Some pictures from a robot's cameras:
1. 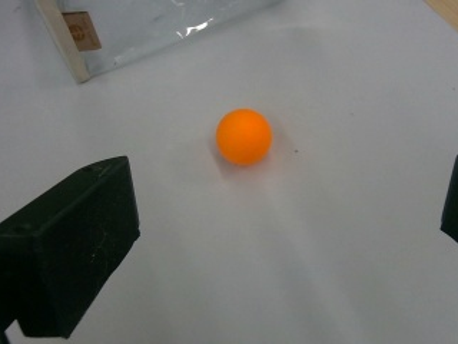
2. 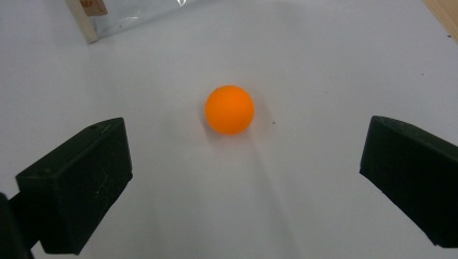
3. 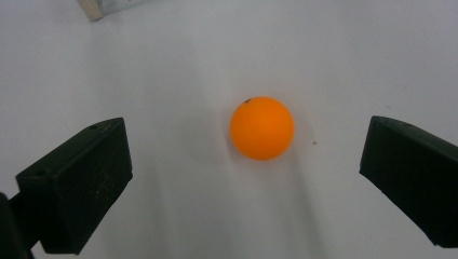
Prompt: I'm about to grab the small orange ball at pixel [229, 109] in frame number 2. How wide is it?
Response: 3.9 cm

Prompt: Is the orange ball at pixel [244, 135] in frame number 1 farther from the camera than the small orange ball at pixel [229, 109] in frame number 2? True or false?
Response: true

